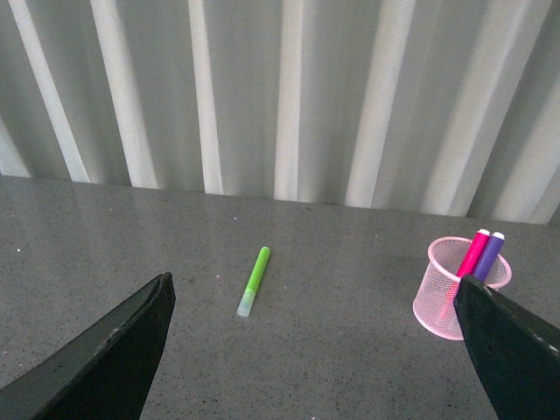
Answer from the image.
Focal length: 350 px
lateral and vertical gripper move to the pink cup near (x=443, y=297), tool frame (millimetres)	182 right / 217 down
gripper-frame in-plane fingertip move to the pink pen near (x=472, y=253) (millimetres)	217 right / 172 down
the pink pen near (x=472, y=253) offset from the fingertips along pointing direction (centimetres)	25.1
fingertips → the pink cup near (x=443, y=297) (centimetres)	36.2
